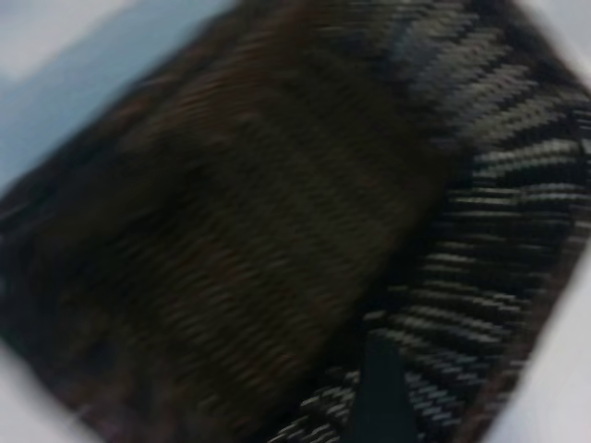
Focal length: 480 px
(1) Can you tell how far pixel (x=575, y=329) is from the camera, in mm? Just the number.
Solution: 380
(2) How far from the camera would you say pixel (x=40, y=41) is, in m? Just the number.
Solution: 0.285
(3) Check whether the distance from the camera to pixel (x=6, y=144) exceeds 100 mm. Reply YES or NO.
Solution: YES
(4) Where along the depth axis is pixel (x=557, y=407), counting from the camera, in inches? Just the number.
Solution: 14.5
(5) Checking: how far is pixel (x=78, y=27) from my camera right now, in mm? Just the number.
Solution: 293
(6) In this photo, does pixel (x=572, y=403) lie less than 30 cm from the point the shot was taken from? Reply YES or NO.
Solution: NO
